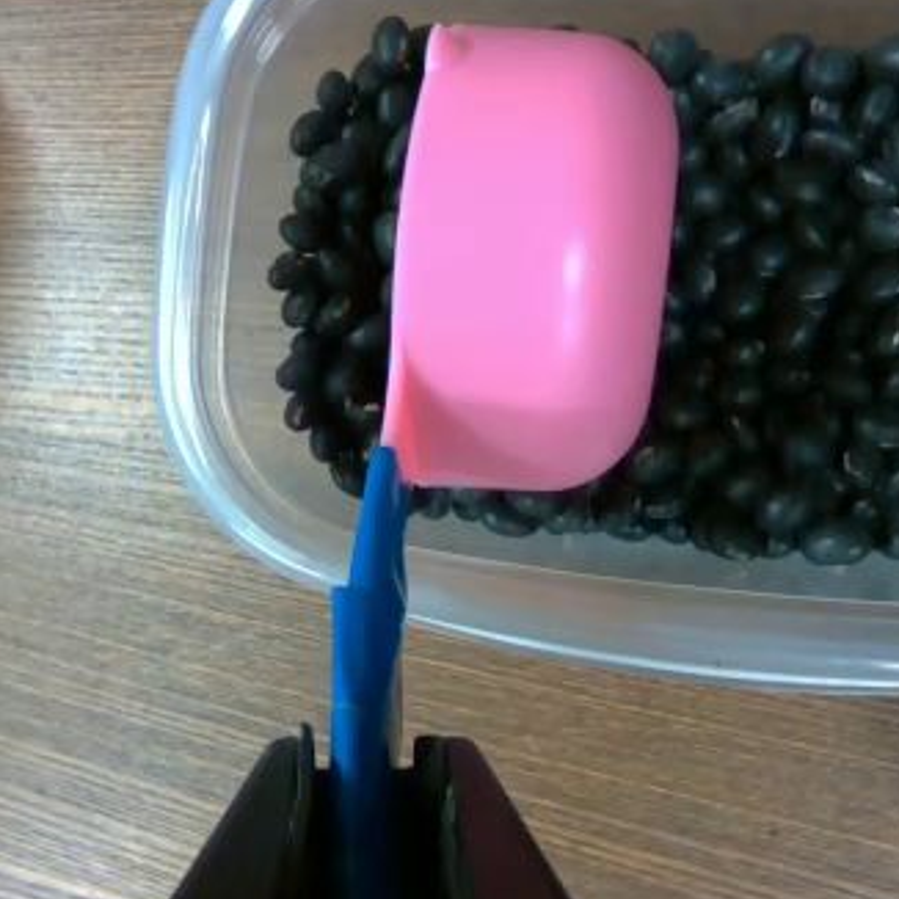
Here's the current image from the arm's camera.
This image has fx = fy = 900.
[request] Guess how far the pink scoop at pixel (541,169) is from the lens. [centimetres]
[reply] It's about 12.1 cm away.
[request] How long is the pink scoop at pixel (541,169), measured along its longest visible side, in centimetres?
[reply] I make the pink scoop at pixel (541,169) about 6.5 cm.
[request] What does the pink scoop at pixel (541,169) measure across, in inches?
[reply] Maybe 1.5 in.
